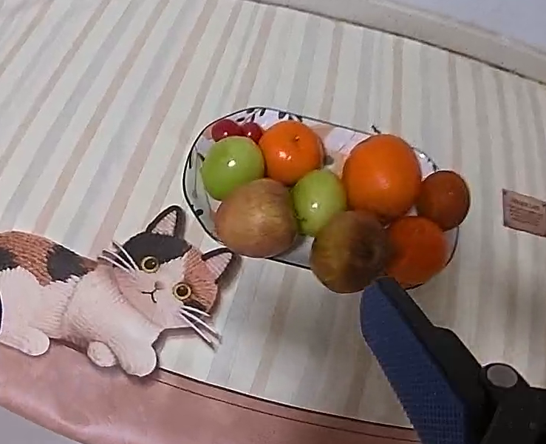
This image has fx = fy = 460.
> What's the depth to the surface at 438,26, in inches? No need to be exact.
About 22 inches
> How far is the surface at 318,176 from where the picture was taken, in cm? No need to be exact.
About 40 centimetres
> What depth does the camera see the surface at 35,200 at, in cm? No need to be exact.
About 42 centimetres
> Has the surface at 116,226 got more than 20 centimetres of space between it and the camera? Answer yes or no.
Yes
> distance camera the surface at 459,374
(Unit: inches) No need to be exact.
About 3 inches
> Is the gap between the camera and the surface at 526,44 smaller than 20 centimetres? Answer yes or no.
No
